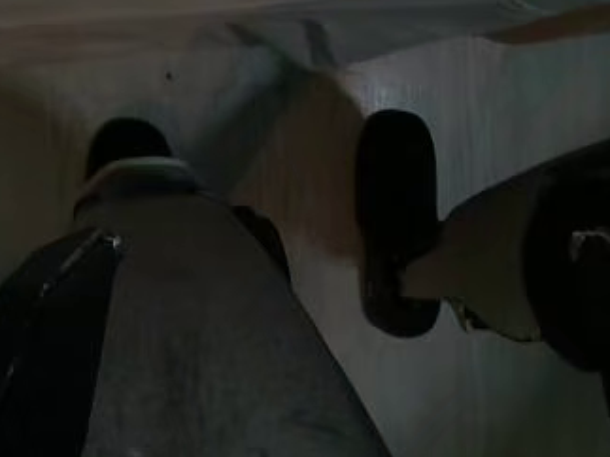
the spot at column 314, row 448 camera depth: 0.130 m
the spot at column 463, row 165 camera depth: 0.646 m
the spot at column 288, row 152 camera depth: 0.613 m
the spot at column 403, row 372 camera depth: 0.672 m
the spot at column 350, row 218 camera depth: 0.639 m
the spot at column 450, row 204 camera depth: 0.653 m
